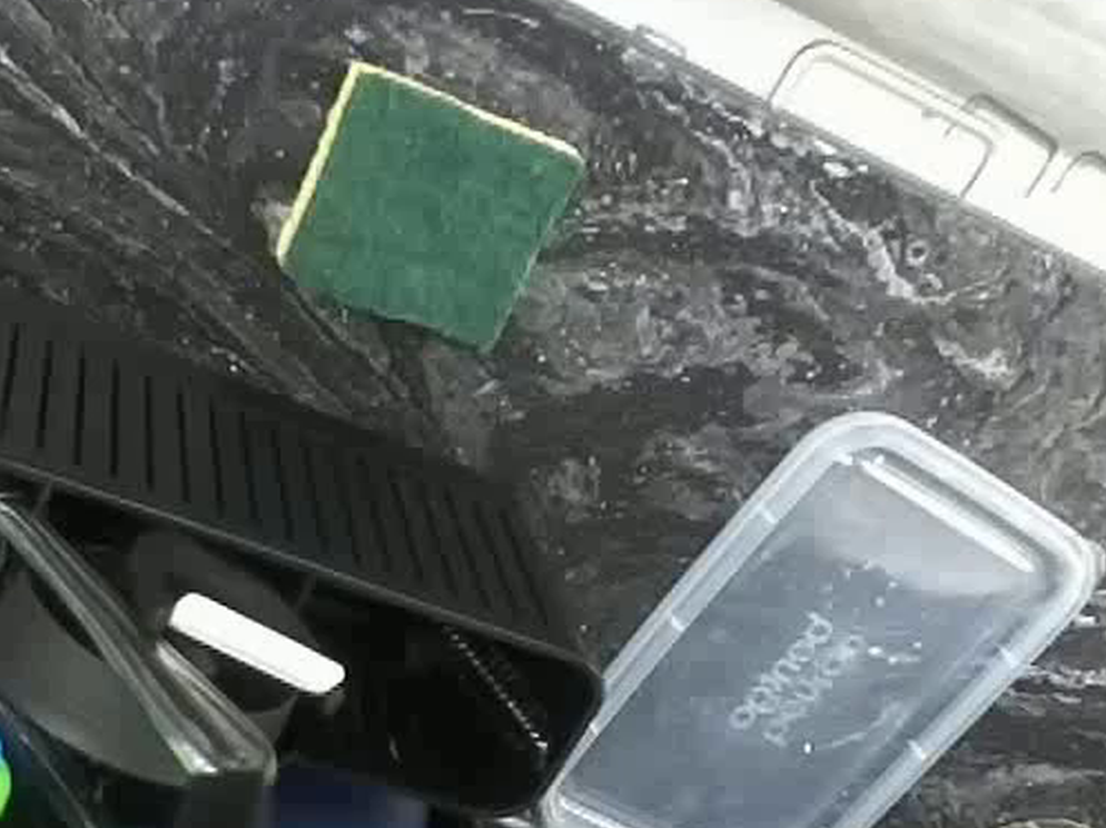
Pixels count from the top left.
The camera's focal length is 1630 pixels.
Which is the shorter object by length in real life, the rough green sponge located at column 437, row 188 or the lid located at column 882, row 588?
the rough green sponge

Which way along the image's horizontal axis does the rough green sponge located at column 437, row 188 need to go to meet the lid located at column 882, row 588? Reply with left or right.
right

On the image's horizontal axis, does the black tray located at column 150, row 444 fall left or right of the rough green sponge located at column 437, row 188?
left

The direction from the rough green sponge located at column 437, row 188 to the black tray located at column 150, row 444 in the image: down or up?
down

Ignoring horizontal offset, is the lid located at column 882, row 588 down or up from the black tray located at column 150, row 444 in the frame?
down

